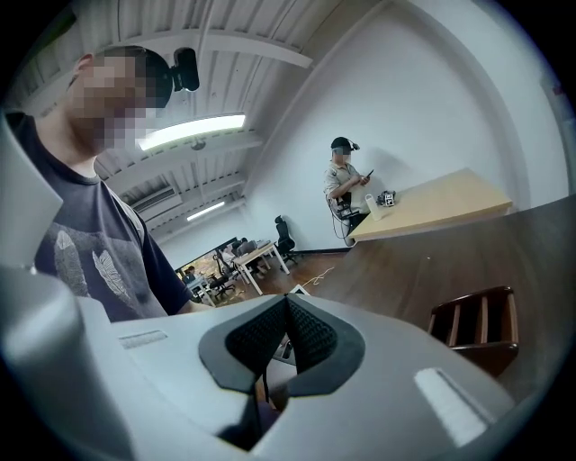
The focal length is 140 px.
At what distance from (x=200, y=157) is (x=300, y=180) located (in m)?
1.718

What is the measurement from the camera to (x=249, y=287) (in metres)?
3.016

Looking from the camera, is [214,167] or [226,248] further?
[226,248]

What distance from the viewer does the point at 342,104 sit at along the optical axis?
3.975 ft

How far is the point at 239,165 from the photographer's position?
3.346 metres

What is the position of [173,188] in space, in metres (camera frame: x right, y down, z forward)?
(-2.238, -0.754, 2.182)

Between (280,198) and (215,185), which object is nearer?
(280,198)

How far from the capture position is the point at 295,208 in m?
2.774

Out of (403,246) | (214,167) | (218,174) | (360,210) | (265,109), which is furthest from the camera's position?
(218,174)

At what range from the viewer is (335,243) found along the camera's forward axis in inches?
95.19

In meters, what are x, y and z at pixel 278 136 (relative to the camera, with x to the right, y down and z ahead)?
(-0.143, -1.594, 2.143)

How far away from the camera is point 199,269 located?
387.4 cm

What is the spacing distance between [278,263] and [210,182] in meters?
2.861

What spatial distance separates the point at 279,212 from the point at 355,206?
224.8 cm

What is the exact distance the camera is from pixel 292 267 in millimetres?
2886

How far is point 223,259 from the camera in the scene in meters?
4.145

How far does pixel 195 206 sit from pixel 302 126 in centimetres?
390.8

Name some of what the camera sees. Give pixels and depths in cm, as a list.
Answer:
- person (341, 185): 123.2 cm
- office chair (286, 236): 314.5 cm
